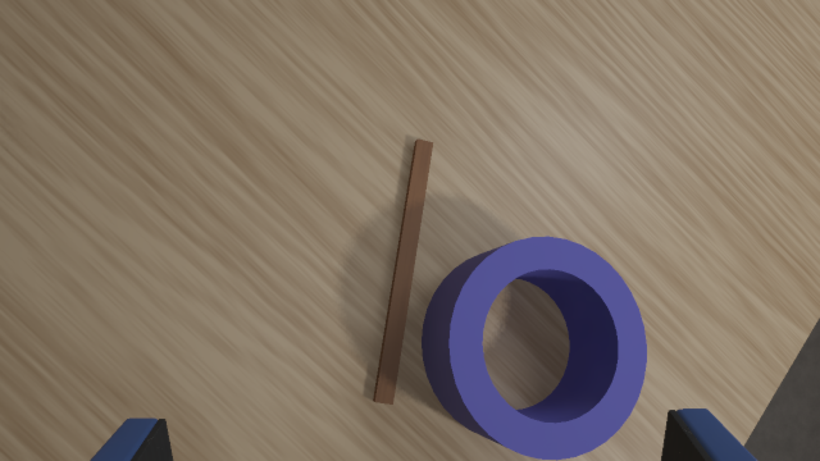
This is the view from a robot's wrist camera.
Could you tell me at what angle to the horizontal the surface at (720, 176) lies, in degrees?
0°.
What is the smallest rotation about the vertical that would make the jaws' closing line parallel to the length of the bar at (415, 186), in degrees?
80°.
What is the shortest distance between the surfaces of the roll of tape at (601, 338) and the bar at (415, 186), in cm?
1 cm.
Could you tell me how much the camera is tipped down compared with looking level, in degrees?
72°.
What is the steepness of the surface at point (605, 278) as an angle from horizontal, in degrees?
0°.
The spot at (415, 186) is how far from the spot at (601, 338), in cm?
13 cm.
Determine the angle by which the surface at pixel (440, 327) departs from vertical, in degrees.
0°.
